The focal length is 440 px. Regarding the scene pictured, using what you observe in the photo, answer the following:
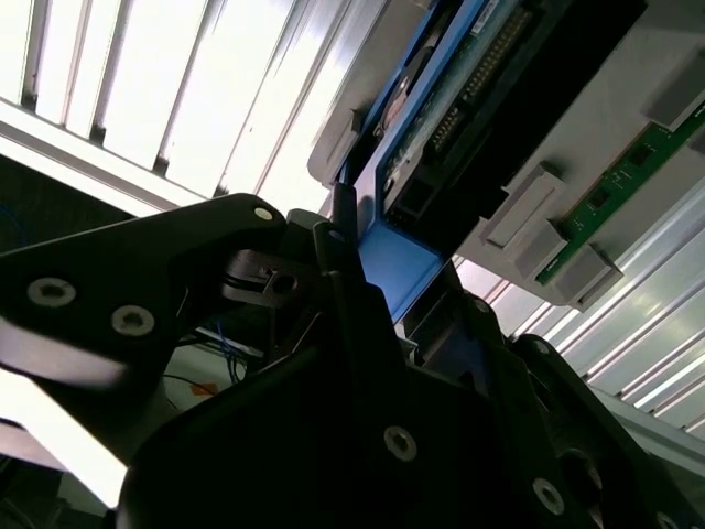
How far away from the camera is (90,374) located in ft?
0.206

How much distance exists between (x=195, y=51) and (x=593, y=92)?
8.42 inches

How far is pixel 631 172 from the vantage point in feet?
0.779

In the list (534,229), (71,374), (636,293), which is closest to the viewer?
(71,374)

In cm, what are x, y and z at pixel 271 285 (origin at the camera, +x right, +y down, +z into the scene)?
(-1.9, 0.6, 10.4)

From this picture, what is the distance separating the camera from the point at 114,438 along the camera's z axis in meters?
0.062

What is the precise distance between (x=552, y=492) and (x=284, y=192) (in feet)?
0.779

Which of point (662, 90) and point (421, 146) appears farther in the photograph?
point (662, 90)

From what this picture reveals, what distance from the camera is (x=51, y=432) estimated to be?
0.065 m

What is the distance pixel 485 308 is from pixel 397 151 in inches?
2.04

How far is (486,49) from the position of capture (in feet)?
0.316

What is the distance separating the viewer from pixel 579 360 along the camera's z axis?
1.131 feet

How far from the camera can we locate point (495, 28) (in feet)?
0.315

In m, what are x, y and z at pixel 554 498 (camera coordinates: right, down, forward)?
(0.031, 0.036, 0.066)

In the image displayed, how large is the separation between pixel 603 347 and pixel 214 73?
0.336m

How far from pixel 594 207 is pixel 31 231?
1.477m

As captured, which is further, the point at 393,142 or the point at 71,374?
the point at 393,142

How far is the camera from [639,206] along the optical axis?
0.870 ft

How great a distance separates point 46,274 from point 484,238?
24.4cm

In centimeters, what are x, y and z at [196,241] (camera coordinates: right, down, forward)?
(-3.2, -0.4, 8.9)

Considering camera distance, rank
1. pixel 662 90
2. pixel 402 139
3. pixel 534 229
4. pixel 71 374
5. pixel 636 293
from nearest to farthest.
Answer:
pixel 71 374 < pixel 402 139 < pixel 662 90 < pixel 534 229 < pixel 636 293

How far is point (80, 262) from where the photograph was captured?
7.3 centimetres
